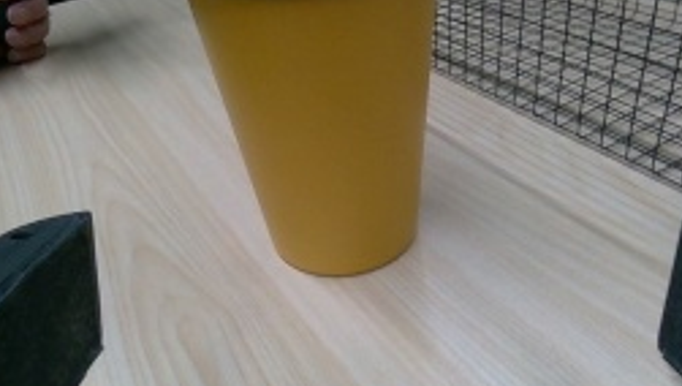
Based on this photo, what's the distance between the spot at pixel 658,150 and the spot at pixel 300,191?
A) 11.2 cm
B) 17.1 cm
B)
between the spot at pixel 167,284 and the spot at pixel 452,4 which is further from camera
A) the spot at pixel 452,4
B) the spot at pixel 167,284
A)
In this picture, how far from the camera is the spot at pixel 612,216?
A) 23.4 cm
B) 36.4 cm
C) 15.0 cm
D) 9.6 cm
A)
